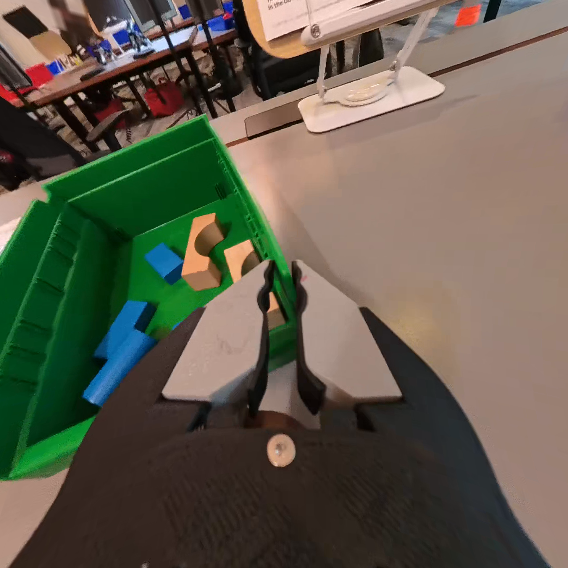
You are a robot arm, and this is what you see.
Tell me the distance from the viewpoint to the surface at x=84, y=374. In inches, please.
8.2
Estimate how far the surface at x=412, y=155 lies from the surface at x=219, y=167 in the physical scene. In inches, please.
10.0
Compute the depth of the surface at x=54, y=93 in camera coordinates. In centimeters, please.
170.7
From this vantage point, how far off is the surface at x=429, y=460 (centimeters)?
5.2
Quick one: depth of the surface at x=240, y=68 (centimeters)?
358.1
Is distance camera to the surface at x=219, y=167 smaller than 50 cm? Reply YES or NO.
YES
